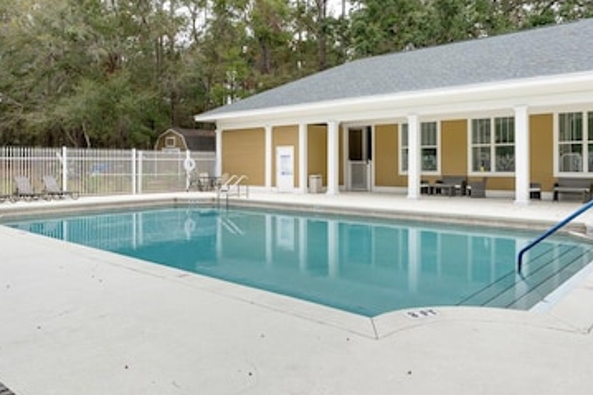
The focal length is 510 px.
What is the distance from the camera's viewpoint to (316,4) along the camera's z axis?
29.6 m

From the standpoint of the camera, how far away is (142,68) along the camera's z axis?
1107 inches

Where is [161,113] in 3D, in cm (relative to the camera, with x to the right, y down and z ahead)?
(-760, -477, 2858)

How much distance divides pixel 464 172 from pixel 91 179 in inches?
470

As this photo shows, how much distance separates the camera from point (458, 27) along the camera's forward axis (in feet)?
80.8

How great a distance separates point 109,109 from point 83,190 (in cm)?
1119

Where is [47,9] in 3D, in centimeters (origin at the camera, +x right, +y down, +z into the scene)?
(-1192, -903, 2400)

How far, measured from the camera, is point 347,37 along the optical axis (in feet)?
93.2

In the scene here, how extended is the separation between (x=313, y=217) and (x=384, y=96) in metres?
4.05

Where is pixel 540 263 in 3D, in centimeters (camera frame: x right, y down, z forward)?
(349, 93, 743)

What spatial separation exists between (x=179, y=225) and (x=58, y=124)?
17.6 meters

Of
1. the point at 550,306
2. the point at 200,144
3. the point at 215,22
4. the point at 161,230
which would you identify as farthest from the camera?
the point at 215,22

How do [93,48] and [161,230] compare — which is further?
[93,48]

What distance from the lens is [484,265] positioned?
735 cm

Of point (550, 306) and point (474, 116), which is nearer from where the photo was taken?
point (550, 306)

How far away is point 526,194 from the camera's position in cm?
1290

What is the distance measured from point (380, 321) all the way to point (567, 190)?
11.8 metres

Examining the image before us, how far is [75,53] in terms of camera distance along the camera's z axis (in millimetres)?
25731

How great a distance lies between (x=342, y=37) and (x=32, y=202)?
19.9 metres

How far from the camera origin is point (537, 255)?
8.02 meters

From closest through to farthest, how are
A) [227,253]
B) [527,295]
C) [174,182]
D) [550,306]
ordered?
[550,306] → [527,295] → [227,253] → [174,182]

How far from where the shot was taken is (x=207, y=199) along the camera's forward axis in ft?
52.4

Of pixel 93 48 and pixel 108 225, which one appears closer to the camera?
pixel 108 225
